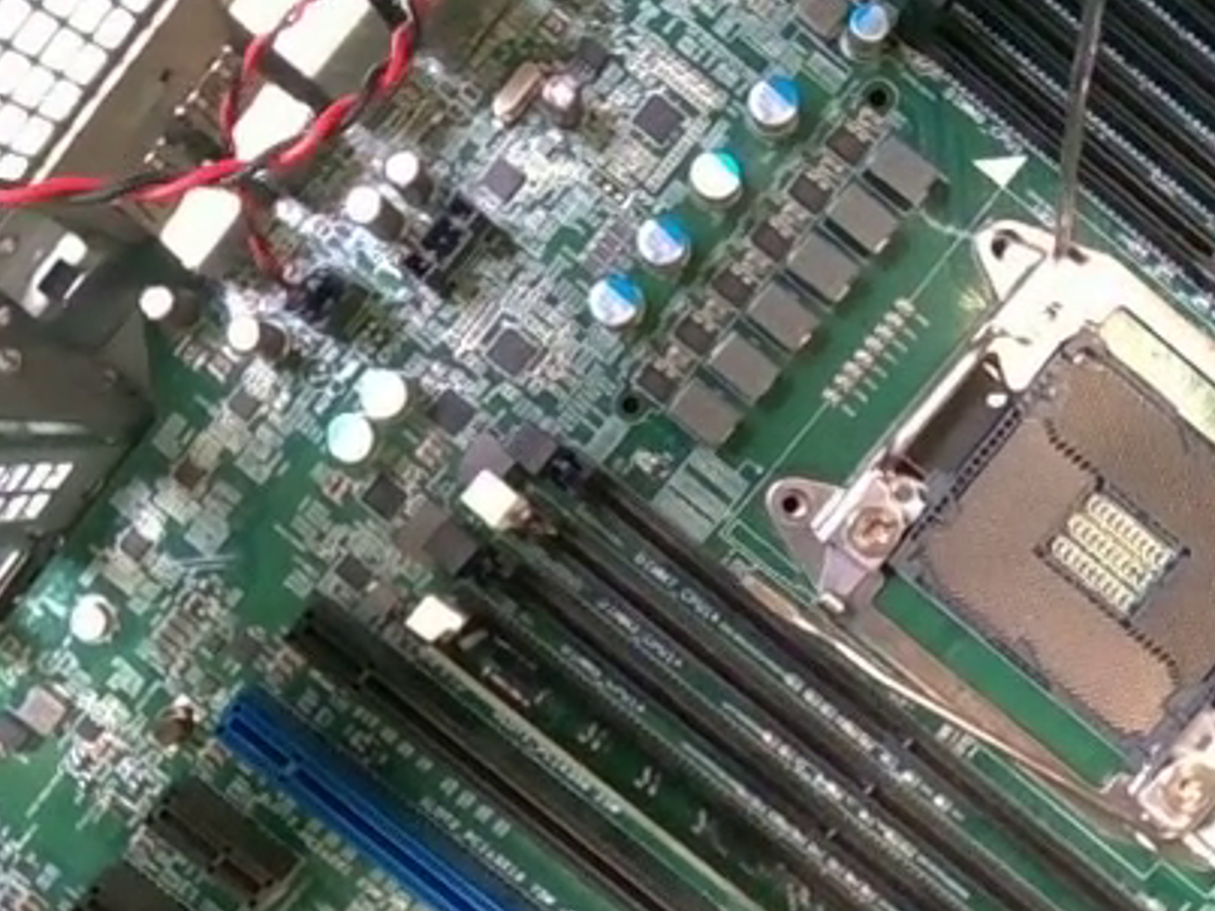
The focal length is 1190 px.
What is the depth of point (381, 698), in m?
0.200
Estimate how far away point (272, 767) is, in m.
0.201
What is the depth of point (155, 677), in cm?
21.1
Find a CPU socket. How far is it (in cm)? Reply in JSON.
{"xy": [1135, 547], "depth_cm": 20.5}
